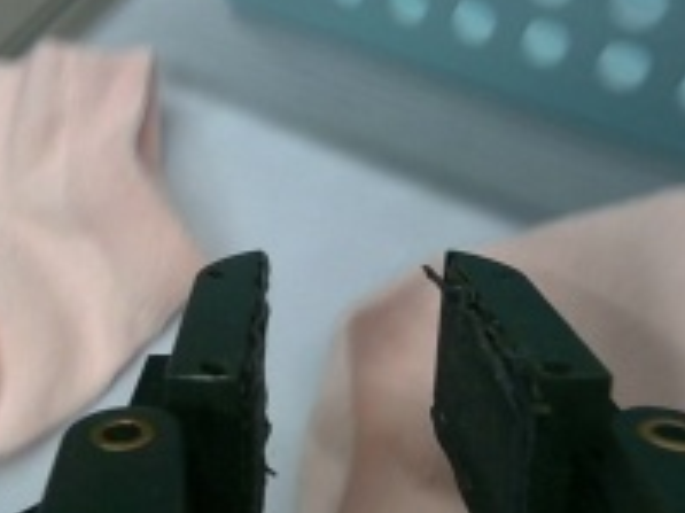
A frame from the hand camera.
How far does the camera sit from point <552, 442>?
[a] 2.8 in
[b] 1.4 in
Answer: a
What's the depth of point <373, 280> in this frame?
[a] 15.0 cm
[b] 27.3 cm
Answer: a
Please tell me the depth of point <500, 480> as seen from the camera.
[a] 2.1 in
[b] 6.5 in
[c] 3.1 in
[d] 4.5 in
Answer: c
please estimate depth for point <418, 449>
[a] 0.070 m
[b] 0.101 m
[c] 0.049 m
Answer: b
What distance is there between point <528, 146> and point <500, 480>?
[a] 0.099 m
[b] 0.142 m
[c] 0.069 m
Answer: a
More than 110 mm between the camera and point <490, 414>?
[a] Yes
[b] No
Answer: b
